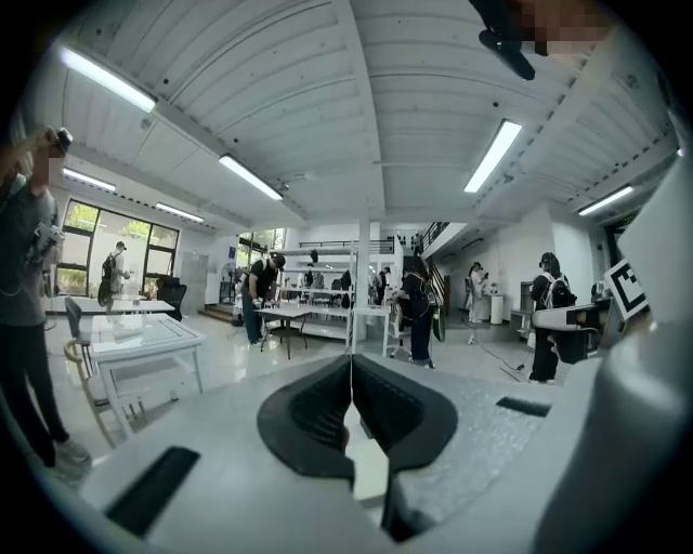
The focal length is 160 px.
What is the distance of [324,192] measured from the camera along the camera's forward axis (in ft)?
9.631

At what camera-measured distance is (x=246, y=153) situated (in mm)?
1775

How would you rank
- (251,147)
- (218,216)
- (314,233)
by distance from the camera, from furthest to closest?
(314,233)
(218,216)
(251,147)

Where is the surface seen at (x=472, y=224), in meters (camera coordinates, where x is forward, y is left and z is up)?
(3.366, -3.045, 1.267)

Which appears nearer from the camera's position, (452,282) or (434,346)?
(434,346)

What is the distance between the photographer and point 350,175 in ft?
8.023

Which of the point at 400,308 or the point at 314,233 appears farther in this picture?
the point at 314,233

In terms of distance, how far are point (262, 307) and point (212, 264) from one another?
3478 millimetres

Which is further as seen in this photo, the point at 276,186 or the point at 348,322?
the point at 348,322

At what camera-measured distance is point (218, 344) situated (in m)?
2.201

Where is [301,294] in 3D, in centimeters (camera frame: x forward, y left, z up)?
(360.5, 106.5, -43.0)

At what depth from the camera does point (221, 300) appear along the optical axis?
4.513 metres

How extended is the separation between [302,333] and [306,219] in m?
2.646

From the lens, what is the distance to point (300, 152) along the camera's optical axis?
1900 millimetres

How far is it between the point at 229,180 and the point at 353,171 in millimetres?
2172

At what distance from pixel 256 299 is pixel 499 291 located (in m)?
5.509

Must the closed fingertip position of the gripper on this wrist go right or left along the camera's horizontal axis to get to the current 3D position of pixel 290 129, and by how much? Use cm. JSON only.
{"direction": "left", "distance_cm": 69.8}

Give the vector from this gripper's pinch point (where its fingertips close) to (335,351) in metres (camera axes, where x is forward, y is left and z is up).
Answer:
(2.482, 0.235, -1.210)

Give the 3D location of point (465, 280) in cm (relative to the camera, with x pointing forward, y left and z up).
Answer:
(391.1, -316.5, -13.3)

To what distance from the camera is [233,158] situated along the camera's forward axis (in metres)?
1.443

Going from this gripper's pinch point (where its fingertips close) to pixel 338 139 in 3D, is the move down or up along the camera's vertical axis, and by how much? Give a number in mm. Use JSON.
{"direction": "up", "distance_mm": 1770}

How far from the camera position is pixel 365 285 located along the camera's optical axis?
3405mm

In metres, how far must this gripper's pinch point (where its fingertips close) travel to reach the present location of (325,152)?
2.548

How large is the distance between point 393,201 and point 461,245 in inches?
125.40

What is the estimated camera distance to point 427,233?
15.999 feet

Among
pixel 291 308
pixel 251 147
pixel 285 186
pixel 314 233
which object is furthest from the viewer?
pixel 314 233

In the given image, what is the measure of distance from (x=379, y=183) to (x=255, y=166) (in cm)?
199.3
